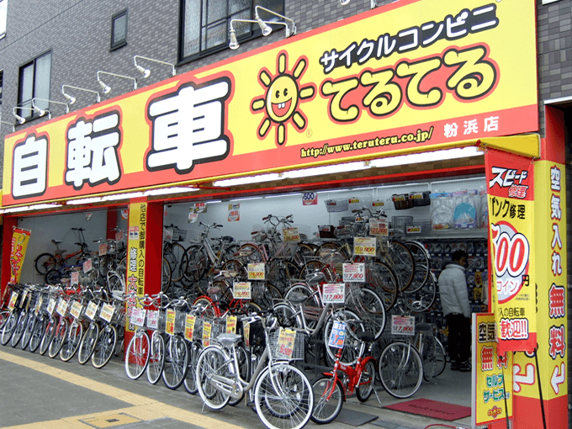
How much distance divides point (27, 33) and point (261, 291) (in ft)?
36.5

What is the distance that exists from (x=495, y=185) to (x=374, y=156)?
52.1 inches

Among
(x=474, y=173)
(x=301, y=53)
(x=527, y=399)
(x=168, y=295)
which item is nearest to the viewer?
(x=527, y=399)

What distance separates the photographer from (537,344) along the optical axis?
5.55 m

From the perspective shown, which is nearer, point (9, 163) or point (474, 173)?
point (474, 173)

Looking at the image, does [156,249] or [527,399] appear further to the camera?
[156,249]

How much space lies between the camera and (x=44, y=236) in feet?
54.7

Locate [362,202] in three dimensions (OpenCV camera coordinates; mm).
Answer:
(1549, -245, 11465)

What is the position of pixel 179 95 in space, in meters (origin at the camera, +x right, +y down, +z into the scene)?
(-1.87, -2.09, 9.98)

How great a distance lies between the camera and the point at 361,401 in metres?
7.91

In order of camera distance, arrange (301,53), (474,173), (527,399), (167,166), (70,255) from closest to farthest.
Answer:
(527,399), (474,173), (301,53), (167,166), (70,255)

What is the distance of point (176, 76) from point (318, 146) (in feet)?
13.1

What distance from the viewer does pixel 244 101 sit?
8.74 m

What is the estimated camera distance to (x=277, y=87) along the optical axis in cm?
823

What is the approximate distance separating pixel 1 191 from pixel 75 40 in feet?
16.2

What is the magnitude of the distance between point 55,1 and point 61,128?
4397 millimetres

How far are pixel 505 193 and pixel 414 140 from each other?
148cm

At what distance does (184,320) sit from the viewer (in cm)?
892

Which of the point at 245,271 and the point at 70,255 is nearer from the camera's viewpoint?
the point at 245,271

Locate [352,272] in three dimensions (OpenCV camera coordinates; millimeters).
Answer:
(1012, 884, 8734)

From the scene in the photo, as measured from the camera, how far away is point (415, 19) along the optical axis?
666 centimetres

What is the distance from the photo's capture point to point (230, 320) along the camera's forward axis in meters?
7.86

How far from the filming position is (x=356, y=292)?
9.01 metres
